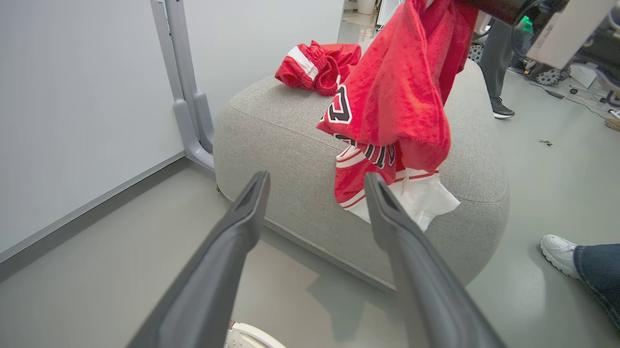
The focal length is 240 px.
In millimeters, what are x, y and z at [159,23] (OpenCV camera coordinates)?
(-365, -385, 542)

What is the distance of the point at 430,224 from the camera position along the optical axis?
1.129 ft

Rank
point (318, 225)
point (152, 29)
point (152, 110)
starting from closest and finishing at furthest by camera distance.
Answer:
point (318, 225)
point (152, 29)
point (152, 110)

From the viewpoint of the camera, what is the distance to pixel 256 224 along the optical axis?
9.0 cm

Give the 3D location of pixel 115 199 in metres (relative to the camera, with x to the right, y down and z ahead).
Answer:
(-0.577, 0.049, 0.670)

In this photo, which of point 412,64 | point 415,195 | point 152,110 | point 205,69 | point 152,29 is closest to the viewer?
point 412,64

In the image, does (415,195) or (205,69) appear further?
(205,69)

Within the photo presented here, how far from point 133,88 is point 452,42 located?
2.204 feet

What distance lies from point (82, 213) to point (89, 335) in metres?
0.296

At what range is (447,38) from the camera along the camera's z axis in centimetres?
17.4

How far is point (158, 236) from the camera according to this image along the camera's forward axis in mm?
606

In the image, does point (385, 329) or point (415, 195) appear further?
point (385, 329)

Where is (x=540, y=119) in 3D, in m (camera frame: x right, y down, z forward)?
(1.537, -0.428, 1.503)

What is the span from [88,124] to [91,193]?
0.573 ft

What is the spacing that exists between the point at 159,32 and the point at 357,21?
4370 millimetres

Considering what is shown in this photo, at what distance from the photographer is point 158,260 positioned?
556 mm

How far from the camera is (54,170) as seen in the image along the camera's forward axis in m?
0.476

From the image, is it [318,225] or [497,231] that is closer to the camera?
[497,231]

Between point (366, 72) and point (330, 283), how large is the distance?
0.495m

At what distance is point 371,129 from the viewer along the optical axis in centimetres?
19.9

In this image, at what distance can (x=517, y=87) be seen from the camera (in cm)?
203.6

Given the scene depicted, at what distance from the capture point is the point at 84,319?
0.442 m

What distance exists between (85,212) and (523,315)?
1155mm
